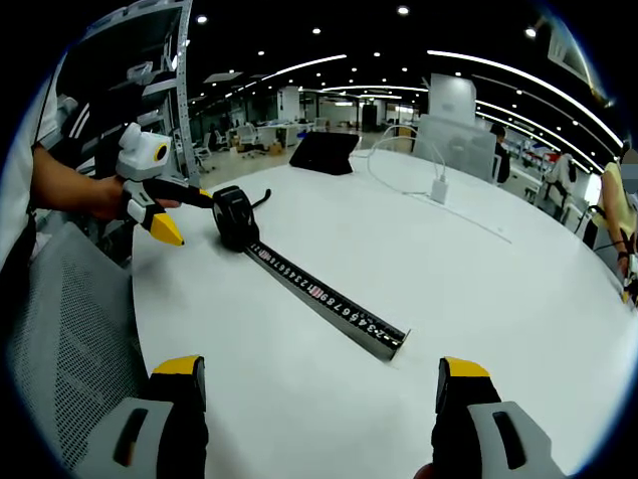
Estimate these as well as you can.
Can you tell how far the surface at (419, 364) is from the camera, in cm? Approx. 15.0 cm.
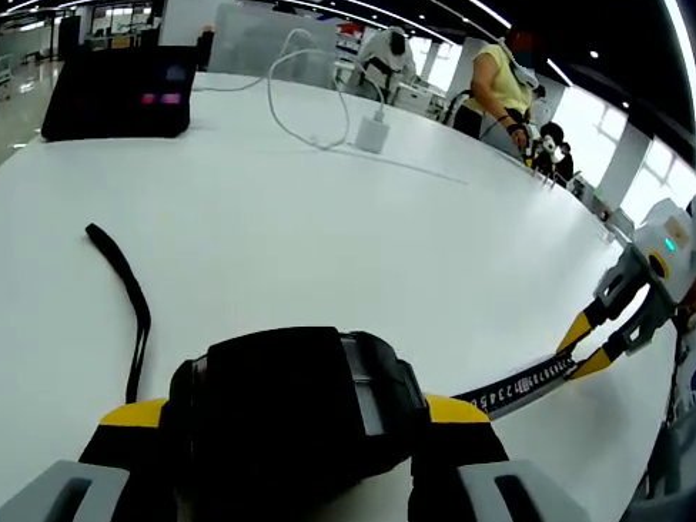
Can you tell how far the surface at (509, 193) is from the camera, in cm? Approx. 66.6 cm.
